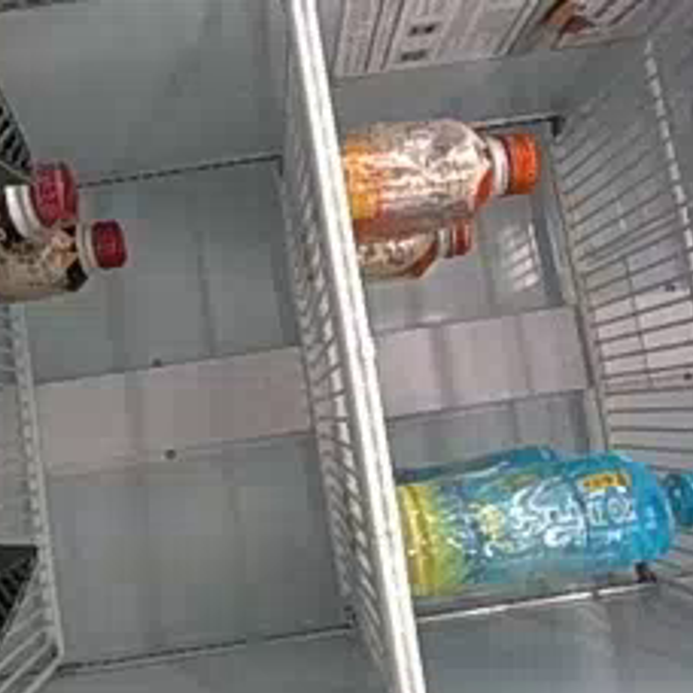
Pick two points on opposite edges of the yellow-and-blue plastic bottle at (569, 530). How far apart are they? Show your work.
Actual size ≈ 6.8 cm
Opposite edges: (558, 456), (576, 577)
Apparent size = √((576 - 558)² + (577 - 456)²) = 122 px
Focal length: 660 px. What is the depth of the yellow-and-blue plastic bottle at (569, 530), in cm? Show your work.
Depth = focal length · actual size / apparent size = 660 · 6.8 / 122 = 36.8 cm
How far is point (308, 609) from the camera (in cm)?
64.0
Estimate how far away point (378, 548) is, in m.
0.32
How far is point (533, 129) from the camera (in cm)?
66.9
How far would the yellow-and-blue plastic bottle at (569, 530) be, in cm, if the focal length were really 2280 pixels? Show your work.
Depth = focal length · actual size / apparent size = 2280 · 6.8 / 122 = 127.1 cm
